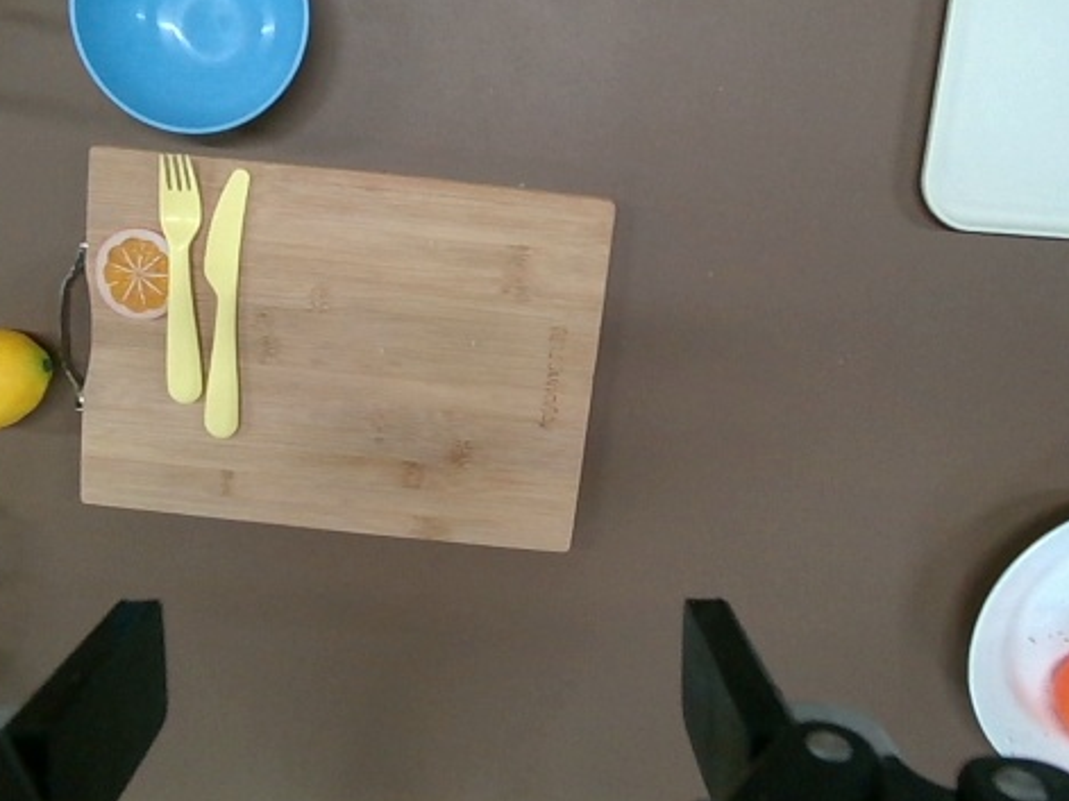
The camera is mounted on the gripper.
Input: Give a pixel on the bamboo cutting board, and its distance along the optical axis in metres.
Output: x=341, y=343, 0.570 m
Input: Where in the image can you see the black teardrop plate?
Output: not visible
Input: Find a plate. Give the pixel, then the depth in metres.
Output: x=1058, y=606, 0.612 m
